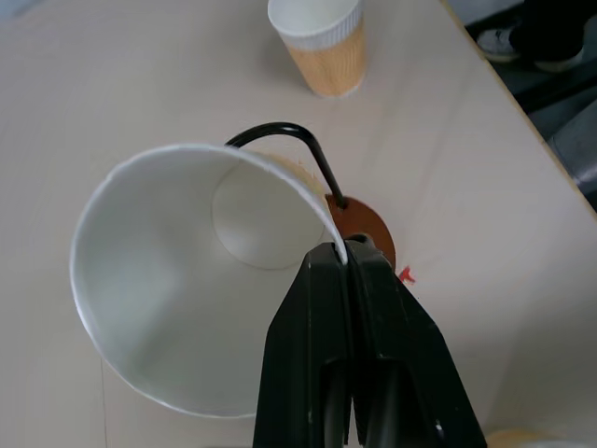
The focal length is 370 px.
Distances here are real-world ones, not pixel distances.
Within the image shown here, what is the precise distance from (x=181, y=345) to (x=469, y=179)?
243 mm

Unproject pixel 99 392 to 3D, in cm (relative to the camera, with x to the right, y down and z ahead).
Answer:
(-17.1, 14.2, 31.1)

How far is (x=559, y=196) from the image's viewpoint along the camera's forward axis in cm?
25.6

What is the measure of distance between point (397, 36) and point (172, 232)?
0.976 feet

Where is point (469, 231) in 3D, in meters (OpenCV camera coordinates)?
(0.122, 0.004, 0.265)

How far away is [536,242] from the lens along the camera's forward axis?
0.251 meters

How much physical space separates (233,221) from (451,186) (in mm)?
189

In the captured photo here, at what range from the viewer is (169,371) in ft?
0.331

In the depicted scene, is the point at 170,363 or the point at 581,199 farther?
the point at 581,199

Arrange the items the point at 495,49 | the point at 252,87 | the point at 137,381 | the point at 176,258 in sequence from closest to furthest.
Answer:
the point at 137,381 → the point at 176,258 → the point at 252,87 → the point at 495,49

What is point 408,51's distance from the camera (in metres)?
0.326

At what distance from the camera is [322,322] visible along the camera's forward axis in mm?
64

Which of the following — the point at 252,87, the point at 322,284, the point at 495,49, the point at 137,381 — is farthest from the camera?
the point at 495,49

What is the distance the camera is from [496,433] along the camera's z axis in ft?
0.733

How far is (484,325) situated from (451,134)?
0.147 meters

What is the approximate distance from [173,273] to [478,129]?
0.258 meters

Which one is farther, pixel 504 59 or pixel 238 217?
pixel 504 59

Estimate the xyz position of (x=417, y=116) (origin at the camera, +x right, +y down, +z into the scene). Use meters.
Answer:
(0.097, -0.092, 0.304)

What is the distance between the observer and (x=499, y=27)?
3.416 ft

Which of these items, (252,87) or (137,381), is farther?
(252,87)

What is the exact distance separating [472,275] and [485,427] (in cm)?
9.5

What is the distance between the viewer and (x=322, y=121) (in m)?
0.327

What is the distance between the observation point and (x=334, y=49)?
0.272 meters
